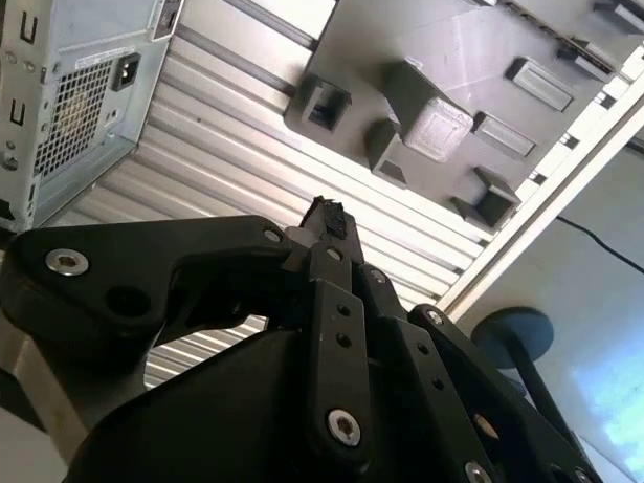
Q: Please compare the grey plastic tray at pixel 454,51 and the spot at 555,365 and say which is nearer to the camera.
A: Looking at the grey plastic tray at pixel 454,51 and the spot at 555,365, what sits nearer the lens is the grey plastic tray at pixel 454,51.
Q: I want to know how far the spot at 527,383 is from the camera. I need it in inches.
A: Along the camera's viewing axis, the spot at 527,383 is 56.9 inches out.
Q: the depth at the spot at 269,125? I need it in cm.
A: The distance from the camera to the spot at 269,125 is 35.4 centimetres.
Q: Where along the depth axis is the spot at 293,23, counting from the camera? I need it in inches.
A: The z-distance from the camera to the spot at 293,23 is 12.3 inches.
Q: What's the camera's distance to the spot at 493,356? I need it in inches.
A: From where the picture was taken, the spot at 493,356 is about 63.6 inches away.
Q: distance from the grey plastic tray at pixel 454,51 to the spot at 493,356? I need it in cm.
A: Measured point to point, the grey plastic tray at pixel 454,51 and the spot at 493,356 are 153.8 centimetres apart.
